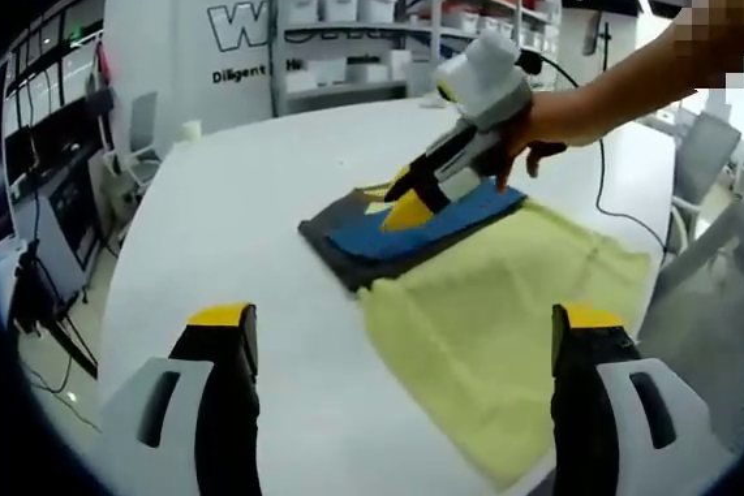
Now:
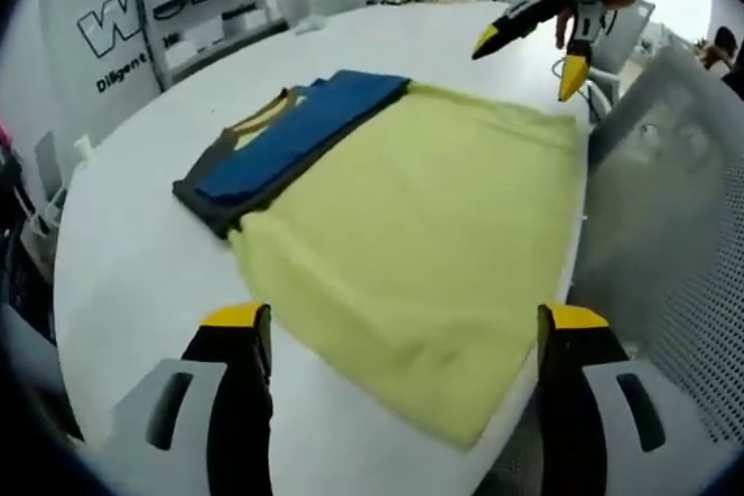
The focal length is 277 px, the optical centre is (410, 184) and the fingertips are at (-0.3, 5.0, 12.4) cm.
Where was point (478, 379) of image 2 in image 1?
[529, 442]
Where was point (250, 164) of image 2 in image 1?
[384, 235]
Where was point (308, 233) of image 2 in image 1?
[430, 312]
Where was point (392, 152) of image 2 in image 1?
[505, 259]
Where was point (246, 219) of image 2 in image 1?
[378, 284]
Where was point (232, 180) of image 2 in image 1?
[365, 242]
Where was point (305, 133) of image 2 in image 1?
[436, 222]
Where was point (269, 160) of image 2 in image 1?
[401, 237]
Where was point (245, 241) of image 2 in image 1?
[374, 303]
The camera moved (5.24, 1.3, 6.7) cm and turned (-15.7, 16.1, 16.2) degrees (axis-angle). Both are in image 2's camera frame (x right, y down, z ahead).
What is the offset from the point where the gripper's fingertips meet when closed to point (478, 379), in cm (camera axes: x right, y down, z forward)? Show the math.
Match in image 1: (529, 442)
Lens distortion: too large to triangulate
Depth by eye ≈ 12.7 cm
Right of the camera ≈ 3.9 cm
Down from the camera ≈ 11.3 cm
From the fingertips = (right, down, depth) - fingertips = (3.9, 11.3, 12.7) - (-0.3, 5.0, 12.4) = (4.2, 6.3, 0.3) cm
Is that point where the fingertips would close? no
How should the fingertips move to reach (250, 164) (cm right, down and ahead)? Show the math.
Match in image 1: (384, 235)
Lens distortion: too large to triangulate
Depth by eye ≈ 27.0 cm
Right of the camera ≈ -17.7 cm
Down from the camera ≈ -2.1 cm
From the fingertips = (right, down, depth) - fingertips = (-17.7, -2.1, 27.0) - (-0.3, 5.0, 12.4) = (-17.4, -7.1, 14.6) cm
Is that point where the fingertips would close? no
